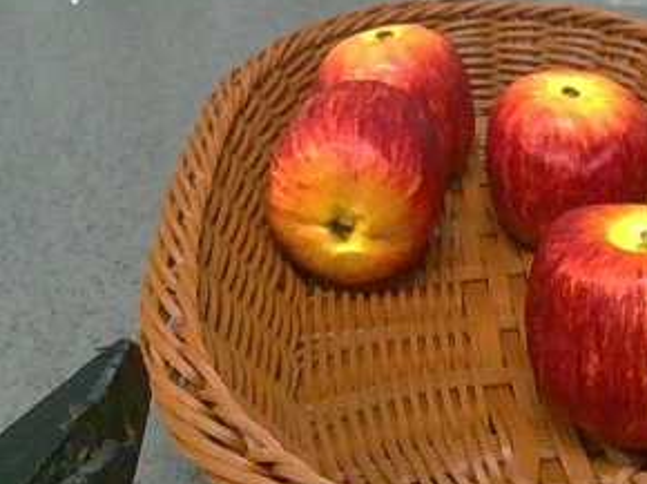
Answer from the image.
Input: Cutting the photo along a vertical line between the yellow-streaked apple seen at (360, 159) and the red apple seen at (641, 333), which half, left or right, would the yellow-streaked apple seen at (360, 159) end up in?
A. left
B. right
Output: A
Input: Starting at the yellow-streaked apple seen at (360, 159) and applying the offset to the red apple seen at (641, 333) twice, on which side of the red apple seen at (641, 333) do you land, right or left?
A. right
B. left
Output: A
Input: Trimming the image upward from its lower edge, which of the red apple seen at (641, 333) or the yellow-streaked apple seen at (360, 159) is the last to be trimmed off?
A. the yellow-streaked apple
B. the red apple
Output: A
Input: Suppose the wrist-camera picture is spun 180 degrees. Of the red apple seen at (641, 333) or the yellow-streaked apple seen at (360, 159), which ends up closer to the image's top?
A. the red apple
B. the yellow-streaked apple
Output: A
